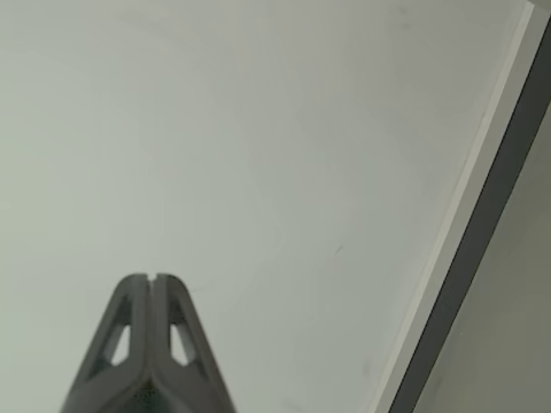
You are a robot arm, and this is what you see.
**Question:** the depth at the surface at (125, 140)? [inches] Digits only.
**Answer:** 24.1

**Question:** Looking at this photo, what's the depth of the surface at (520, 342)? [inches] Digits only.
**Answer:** 28.5

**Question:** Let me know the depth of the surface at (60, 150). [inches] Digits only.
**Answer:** 23.6

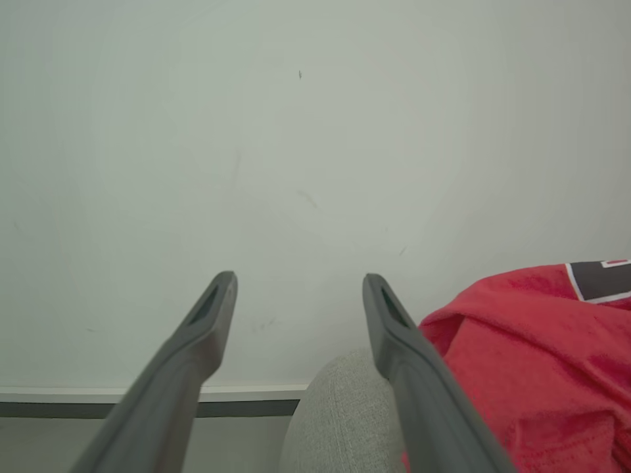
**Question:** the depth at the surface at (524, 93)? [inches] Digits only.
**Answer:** 18.4

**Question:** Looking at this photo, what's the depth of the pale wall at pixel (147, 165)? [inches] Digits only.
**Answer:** 17.2

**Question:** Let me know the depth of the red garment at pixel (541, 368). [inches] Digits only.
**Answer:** 5.8

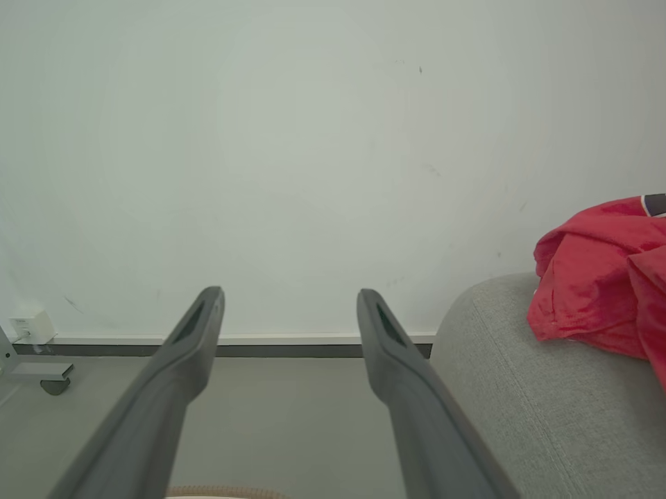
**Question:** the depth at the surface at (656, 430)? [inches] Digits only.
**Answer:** 9.1

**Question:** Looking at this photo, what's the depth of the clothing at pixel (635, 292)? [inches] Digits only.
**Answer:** 10.2

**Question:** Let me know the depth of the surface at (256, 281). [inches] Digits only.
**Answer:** 29.4

